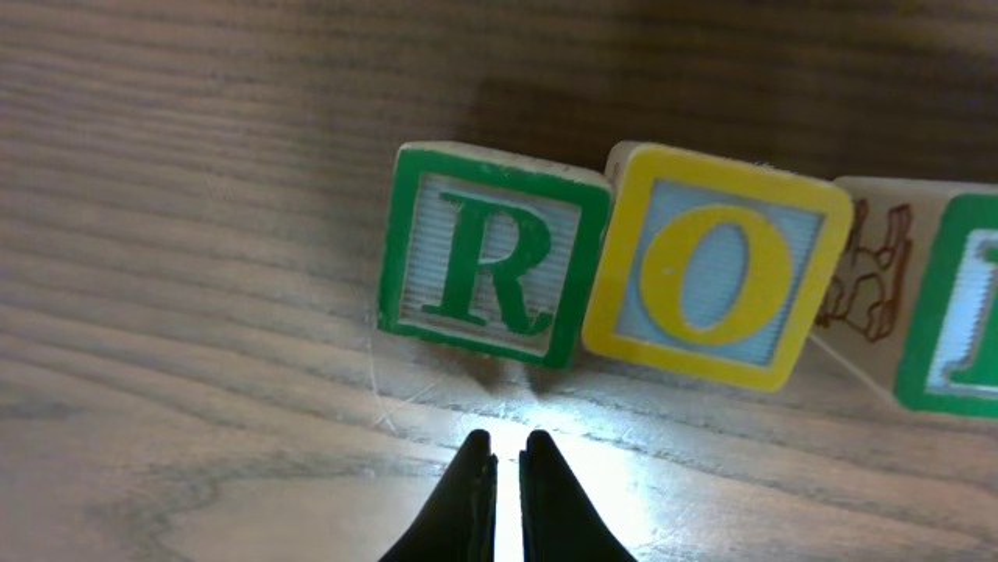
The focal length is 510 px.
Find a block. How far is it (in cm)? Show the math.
Position in the image: (496, 213)
Edges: (386, 229), (592, 273)
Span in pixels = √((592 − 386)² + (273 − 229)²) = 211 px
Actual span ≈ 2.9 cm
Distance from the camera = focal length × actual span ÷ span in pixels = 510 × 2.9 ÷ 211 = 7.0 cm
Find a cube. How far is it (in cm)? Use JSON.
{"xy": [909, 306], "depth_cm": 6.7}
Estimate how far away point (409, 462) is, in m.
0.117
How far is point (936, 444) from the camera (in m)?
0.102
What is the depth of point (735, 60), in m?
0.087
